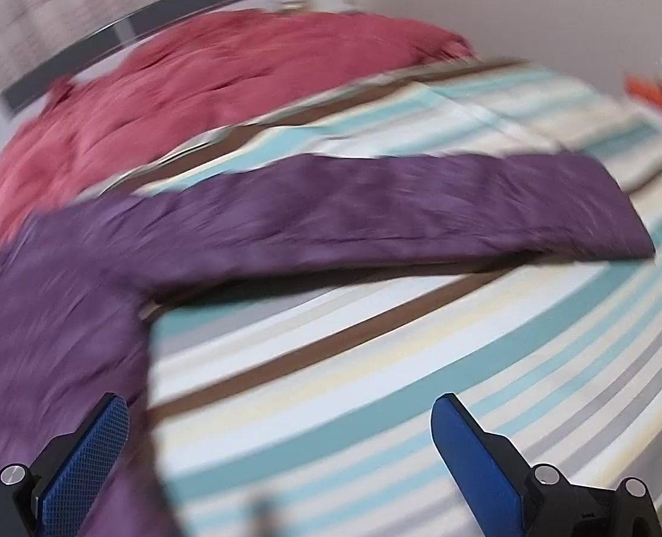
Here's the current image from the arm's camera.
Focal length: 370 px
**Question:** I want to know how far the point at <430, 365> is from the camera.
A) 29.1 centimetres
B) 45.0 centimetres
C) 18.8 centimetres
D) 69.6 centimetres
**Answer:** C)

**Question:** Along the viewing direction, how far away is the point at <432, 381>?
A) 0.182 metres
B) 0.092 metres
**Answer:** A)

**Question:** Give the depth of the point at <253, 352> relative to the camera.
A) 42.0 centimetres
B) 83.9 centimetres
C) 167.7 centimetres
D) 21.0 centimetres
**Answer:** D)

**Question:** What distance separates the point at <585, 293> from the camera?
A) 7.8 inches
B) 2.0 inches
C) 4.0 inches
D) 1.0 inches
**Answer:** A)

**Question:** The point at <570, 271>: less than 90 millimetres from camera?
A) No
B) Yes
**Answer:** A)

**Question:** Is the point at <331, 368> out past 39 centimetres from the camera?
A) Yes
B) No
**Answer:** B)

